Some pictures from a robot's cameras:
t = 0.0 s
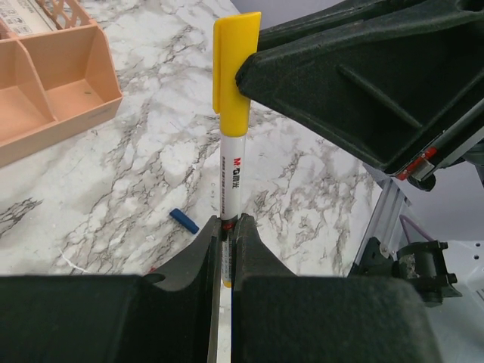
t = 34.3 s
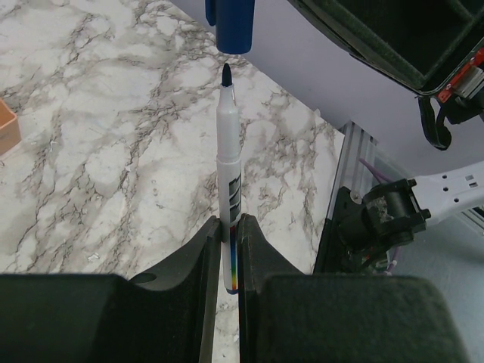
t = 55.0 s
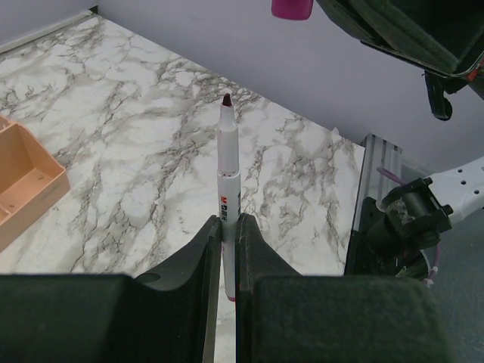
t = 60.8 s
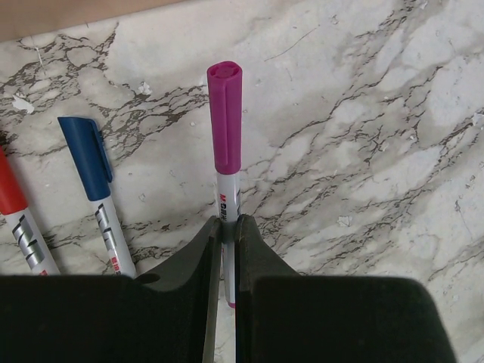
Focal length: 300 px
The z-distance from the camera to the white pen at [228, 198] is 5 inches.
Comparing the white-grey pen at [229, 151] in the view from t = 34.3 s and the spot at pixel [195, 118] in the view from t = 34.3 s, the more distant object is the spot at pixel [195, 118] in the view from t = 34.3 s.
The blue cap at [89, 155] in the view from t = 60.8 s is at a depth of 6 inches.
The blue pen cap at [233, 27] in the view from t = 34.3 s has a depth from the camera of 3 inches.
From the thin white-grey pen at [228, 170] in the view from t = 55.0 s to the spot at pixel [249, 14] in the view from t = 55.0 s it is 24 inches.
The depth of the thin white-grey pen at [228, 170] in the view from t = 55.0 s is 5 inches.
